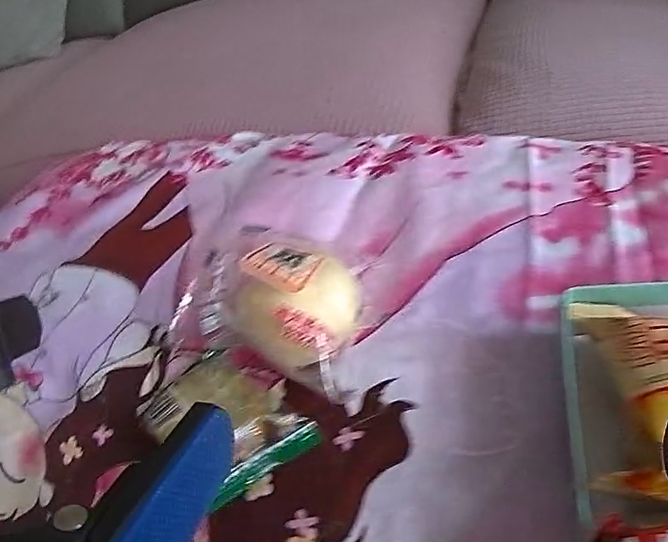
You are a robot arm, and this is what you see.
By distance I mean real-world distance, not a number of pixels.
Q: Quick check: how far is point column 2, row 252 from point column 239, row 88? Tell me briefly.
A: About 28.9 centimeters, straight-line.
Q: What is the depth value of point column 508, row 280? Answer in a sentence.
A: The camera is 24.9 centimeters from point column 508, row 280.
Q: Could you check which is nearer to the camera, point column 145, row 57 or point column 76, row 204? Tell me briefly.
A: Point column 76, row 204, it seems.
